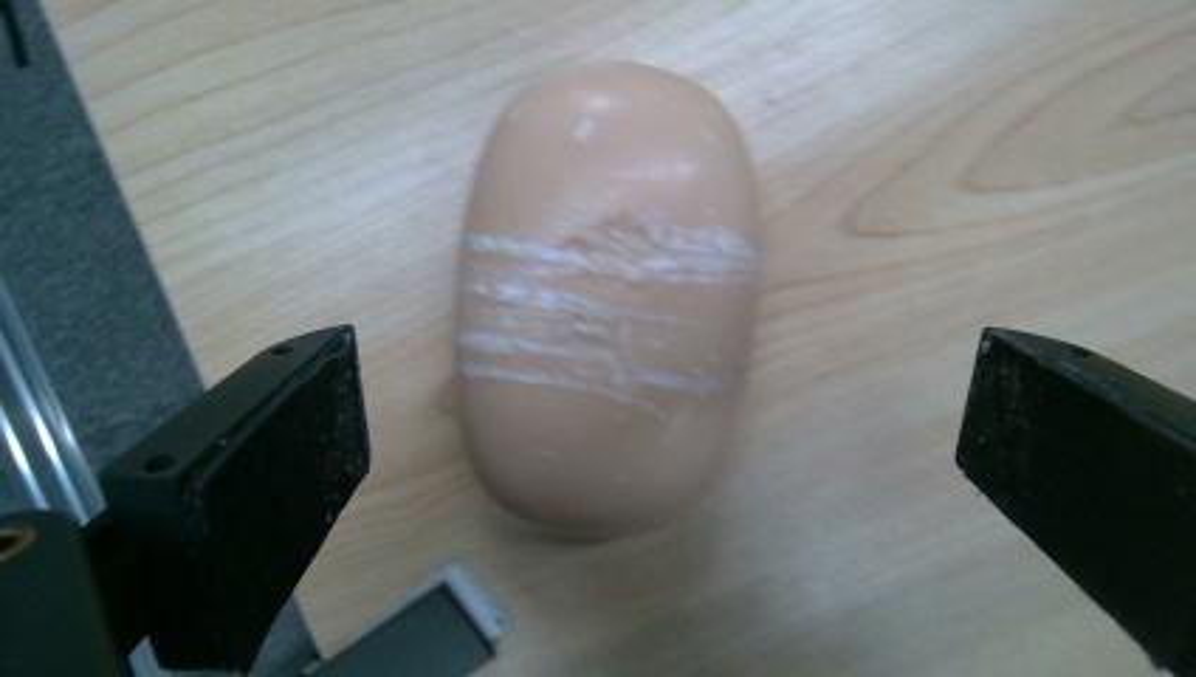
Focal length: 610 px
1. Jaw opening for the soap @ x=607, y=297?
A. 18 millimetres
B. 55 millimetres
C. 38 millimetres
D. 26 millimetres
B
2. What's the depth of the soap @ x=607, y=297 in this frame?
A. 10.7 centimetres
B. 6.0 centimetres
A
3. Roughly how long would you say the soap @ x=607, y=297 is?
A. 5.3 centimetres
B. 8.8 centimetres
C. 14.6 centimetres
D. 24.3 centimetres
B
